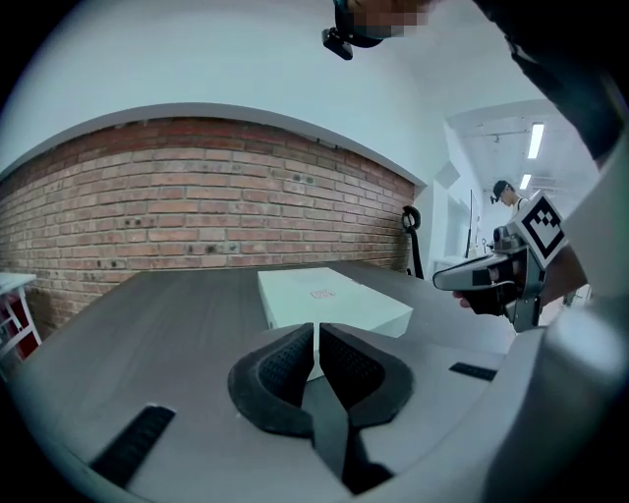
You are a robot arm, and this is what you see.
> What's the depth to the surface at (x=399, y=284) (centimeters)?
53.7 centimeters
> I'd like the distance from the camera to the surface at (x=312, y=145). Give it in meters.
0.699 meters
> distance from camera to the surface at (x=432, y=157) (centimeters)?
97.4 centimeters
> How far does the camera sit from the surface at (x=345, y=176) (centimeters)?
82.4 centimeters
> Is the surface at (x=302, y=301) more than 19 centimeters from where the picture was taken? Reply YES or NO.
YES
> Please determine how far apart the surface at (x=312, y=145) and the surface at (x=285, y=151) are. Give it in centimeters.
15.9 centimeters
